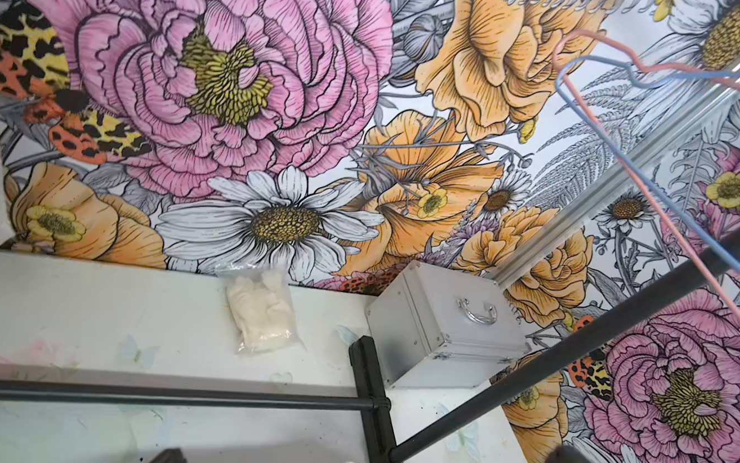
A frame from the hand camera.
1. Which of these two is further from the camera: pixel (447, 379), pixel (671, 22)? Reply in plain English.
Pixel (447, 379) is further away.
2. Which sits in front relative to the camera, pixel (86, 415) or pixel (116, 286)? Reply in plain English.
Pixel (86, 415) is closer.
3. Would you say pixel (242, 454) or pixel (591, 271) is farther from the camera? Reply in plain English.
Probably pixel (591, 271).
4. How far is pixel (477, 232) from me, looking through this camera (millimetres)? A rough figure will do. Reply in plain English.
About 772 mm.
